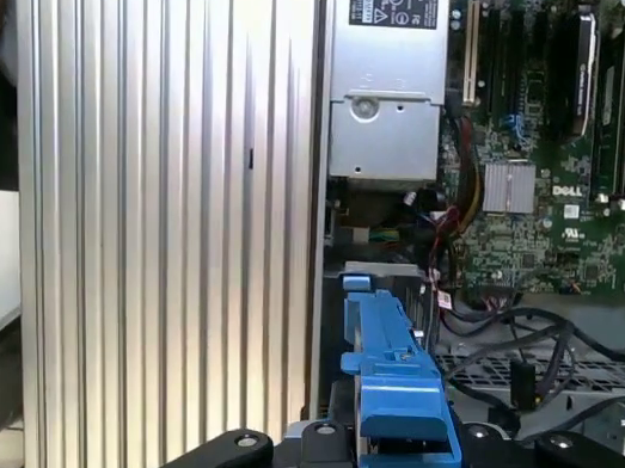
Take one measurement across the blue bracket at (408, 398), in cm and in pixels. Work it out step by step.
Actual size: about 2.0 cm
Endpoints: (359, 406), (445, 392)
Apparent size = sqrt((445 - 359)^2 + (406 - 392)^2) = 87 px
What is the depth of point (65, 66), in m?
0.440
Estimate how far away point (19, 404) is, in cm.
49.7
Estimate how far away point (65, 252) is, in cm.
45.3
